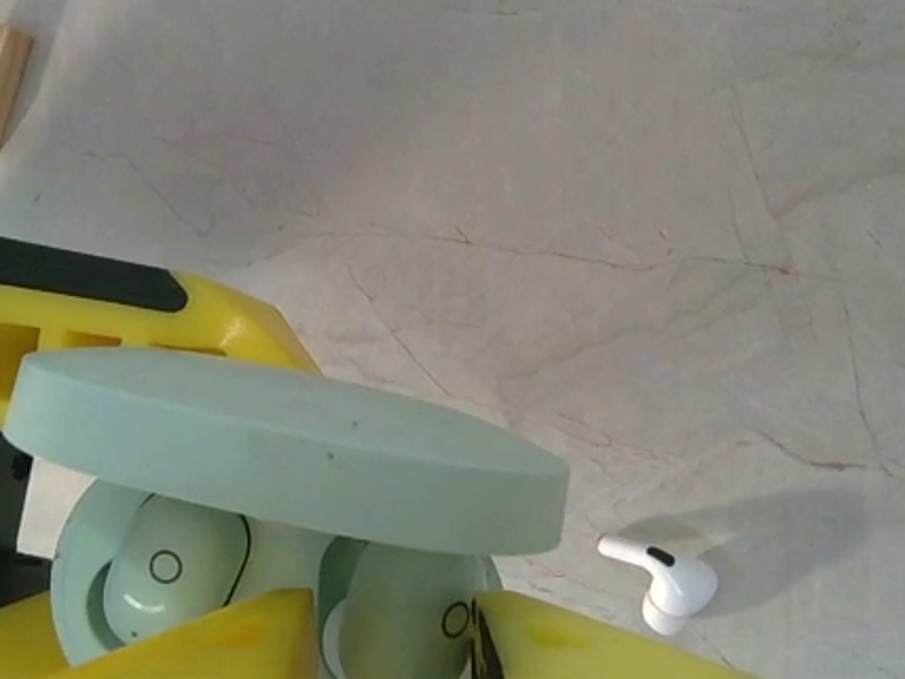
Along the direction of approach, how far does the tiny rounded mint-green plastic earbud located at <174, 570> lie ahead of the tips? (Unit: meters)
Around 0.008 meters

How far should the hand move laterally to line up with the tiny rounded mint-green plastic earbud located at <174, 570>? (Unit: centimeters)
Left by 2.6 centimeters

